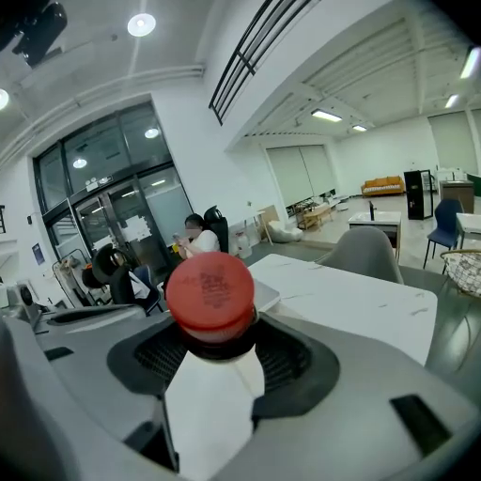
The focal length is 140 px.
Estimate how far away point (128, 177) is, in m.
2.516
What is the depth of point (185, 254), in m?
1.535
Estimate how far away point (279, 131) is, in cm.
312.8
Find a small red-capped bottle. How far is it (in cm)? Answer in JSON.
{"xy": [210, 294], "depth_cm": 6.7}
